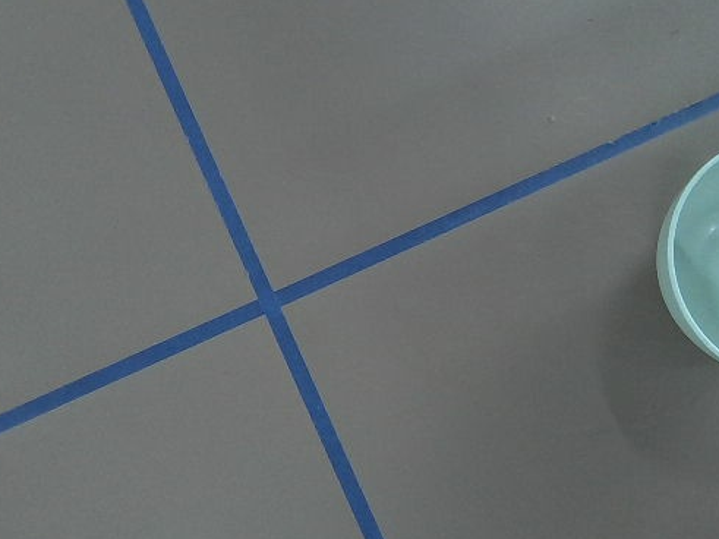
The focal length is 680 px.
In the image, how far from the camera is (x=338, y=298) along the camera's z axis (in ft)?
1.348

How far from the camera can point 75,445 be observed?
0.396 meters

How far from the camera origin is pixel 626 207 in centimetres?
42.4

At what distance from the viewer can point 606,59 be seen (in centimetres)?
43.5

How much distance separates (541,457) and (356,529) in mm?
117

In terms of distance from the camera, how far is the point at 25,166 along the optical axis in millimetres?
414

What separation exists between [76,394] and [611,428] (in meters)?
0.317

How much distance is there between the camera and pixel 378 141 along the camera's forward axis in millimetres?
423

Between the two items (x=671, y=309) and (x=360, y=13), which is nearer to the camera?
(x=671, y=309)

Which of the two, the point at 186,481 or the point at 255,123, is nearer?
the point at 186,481

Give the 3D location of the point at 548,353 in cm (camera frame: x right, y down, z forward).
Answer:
(11.5, 5.1, 41.1)

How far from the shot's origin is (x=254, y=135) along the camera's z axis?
42.1cm

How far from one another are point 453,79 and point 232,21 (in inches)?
5.62

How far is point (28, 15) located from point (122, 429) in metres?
0.259

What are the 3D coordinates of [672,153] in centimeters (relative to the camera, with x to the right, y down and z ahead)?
(19.9, -7.4, 42.9)

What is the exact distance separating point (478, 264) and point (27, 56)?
0.994ft

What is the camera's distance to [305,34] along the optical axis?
42.9 centimetres

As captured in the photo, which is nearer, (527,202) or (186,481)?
(186,481)

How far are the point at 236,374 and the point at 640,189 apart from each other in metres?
0.274

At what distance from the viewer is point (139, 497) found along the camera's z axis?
39.4 centimetres

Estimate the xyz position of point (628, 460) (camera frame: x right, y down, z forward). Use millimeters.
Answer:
(163, 115, 405)
